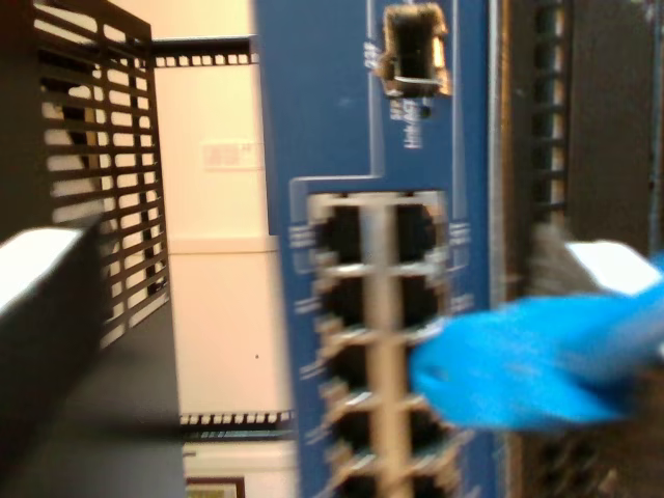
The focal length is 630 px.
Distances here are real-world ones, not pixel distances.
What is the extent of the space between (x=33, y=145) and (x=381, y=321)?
0.860 ft

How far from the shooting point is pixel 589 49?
0.105 m

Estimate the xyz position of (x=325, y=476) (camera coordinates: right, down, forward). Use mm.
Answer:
(-3, 49, 135)

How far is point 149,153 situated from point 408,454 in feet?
1.391

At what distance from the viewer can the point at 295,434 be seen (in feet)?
0.443

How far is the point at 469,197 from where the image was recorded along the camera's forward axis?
0.124m

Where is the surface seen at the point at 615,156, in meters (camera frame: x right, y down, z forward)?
(0.047, -0.016, 0.109)

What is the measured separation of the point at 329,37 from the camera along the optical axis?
0.117 meters

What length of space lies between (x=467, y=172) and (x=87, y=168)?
0.315 meters

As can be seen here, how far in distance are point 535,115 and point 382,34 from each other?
1.25 inches

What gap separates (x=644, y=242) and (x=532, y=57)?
0.038 m

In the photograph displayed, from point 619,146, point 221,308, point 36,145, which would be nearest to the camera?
point 619,146

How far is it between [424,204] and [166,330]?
0.429 metres

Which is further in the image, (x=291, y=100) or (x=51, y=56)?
(x=51, y=56)

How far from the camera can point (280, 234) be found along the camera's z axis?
0.127m

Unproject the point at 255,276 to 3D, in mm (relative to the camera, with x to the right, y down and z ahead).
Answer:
(-245, 86, 1847)

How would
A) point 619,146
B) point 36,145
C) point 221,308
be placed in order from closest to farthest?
point 619,146 < point 36,145 < point 221,308

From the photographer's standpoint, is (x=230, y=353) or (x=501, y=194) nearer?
(x=501, y=194)

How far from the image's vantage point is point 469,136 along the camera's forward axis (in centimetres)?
12.0

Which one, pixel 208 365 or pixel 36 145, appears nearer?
pixel 36 145

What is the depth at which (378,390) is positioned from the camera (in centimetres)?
13.0

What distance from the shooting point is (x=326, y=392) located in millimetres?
132

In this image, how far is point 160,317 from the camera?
50.5cm
